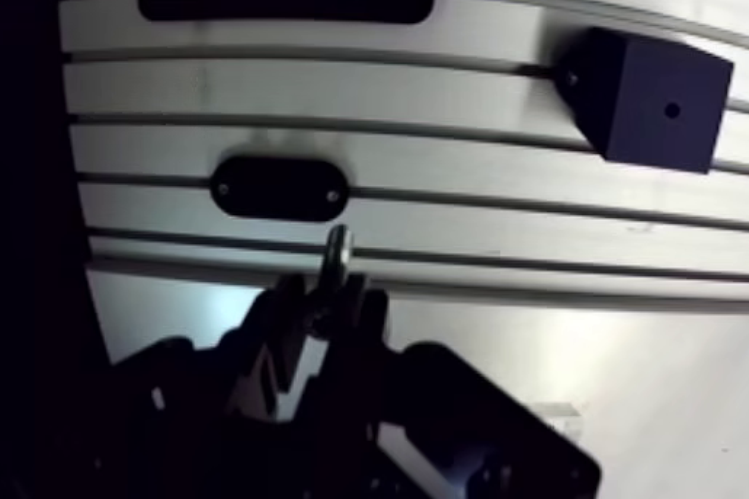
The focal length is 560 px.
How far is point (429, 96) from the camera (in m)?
0.371
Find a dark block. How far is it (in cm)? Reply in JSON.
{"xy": [642, 88], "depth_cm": 29.6}
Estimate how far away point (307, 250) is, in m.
0.429
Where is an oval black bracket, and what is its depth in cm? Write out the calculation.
Pixel: (275, 188)
Edge pixels: (277, 218), (282, 158)
Size in the image = sqrt((282 - 277)**2 + (218 - 158)**2) = 60 px
Physical size ~ 4.3 cm
Depth = focal length * physical size / size in the image = 560 * 4.3 / 60 = 40.1 cm
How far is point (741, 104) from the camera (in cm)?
37.4
